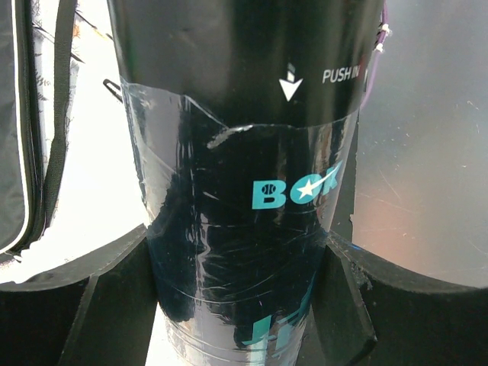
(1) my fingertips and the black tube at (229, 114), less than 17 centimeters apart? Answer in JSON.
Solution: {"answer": true}
